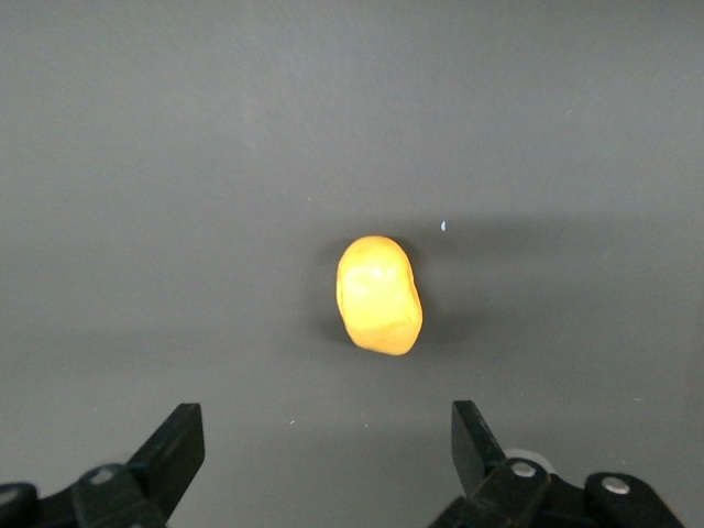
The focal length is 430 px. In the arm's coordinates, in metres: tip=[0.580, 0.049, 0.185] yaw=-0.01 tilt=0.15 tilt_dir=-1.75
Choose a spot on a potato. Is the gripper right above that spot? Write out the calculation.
Potato: at (378, 295)
Spot straight below the gripper: (345, 310)
Gap right in the picture ≈ 0.024 m
Gap up in the picture ≈ 0.011 m
Picture right, in the arm's axes = (cos(yaw), sin(yaw)) = (cos(-0.01), sin(-0.01)) = (1.000, -0.010)
Picture up, in the arm's axes = (-sin(yaw), cos(yaw)) = (0.010, 1.000)
Move = gap right × picture right + gap up × picture up = 0.024 × (1.000, -0.010) + 0.011 × (0.010, 1.000) = (0.024, 0.011) m
New position = tip + move = (0.580, 0.049) + (0.024, 0.011) = (0.604, 0.060) m
Length of the move = √(0.024² + 0.011²) = 0.026 m
Lined up (within 0.02 m)? 0.026 ≥ 0.02, so no
